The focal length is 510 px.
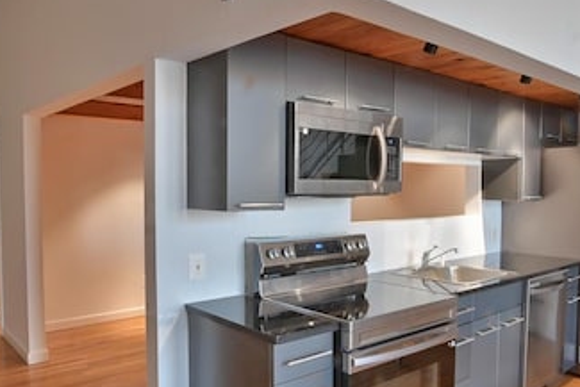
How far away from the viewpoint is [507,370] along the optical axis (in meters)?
3.05

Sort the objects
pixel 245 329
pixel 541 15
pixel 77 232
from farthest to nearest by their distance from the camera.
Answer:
pixel 77 232 > pixel 541 15 > pixel 245 329

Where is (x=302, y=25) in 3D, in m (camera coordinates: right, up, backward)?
(0.05, 0.72, -2.22)

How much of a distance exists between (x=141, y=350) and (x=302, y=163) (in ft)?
9.34

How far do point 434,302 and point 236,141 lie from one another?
1.17m

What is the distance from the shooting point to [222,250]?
8.11 ft

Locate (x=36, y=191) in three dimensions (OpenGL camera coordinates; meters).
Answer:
(-1.99, 0.01, -4.00)

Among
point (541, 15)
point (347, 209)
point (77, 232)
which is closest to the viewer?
point (541, 15)

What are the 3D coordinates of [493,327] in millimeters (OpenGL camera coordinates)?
(1175, -777, -2921)

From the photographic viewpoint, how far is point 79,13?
2.98 metres

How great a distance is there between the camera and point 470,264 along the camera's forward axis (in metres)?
3.63

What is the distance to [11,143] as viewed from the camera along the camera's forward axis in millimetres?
4270

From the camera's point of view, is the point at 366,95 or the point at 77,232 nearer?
the point at 366,95

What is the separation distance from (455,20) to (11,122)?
12.4ft

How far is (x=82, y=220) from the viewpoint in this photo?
16.6ft

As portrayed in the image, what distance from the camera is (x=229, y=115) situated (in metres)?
2.14

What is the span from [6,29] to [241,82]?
125 inches

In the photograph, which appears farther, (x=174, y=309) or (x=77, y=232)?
(x=77, y=232)

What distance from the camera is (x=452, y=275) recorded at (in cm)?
346

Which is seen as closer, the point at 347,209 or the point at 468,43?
the point at 468,43

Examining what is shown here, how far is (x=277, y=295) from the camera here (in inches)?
99.2

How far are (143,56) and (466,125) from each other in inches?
82.2

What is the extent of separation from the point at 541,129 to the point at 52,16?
3621 mm
